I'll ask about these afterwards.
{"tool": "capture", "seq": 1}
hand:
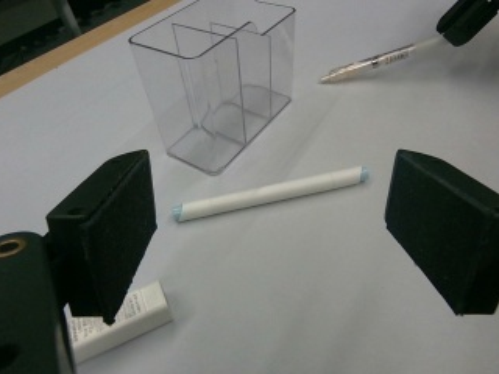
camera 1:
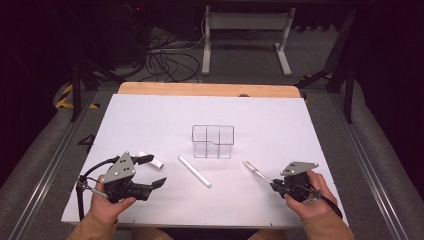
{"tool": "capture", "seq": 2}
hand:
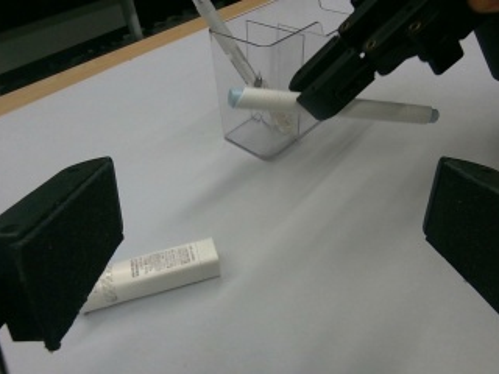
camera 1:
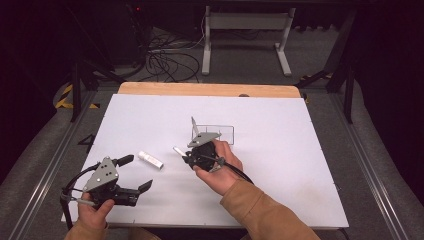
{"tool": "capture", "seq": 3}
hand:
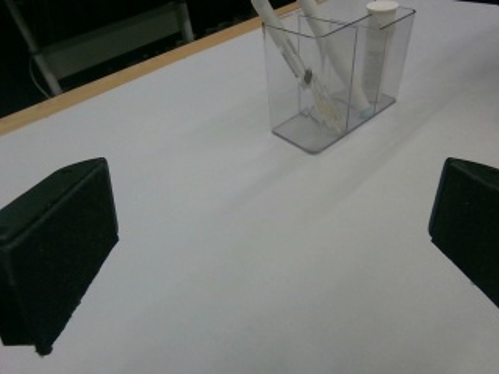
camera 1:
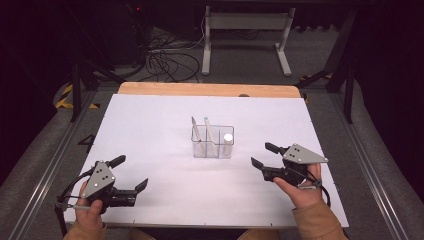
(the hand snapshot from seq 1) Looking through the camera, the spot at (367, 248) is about 22.1 cm away.
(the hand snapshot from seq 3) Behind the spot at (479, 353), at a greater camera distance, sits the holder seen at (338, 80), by 9.6 cm.
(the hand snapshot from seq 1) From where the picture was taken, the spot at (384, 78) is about 35.1 cm away.
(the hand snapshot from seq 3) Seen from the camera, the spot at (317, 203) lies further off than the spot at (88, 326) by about 5.4 cm.
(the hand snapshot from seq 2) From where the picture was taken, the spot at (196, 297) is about 21.1 cm away.
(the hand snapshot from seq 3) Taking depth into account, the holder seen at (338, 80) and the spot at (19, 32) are 163.3 cm apart.
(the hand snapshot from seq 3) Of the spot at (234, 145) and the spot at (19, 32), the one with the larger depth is the spot at (19, 32).
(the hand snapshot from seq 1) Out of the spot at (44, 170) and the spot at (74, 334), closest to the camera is the spot at (74, 334).
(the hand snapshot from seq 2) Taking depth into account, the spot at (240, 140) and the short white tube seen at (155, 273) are 15.0 cm apart.
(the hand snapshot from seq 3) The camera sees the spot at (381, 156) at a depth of 28.7 cm.
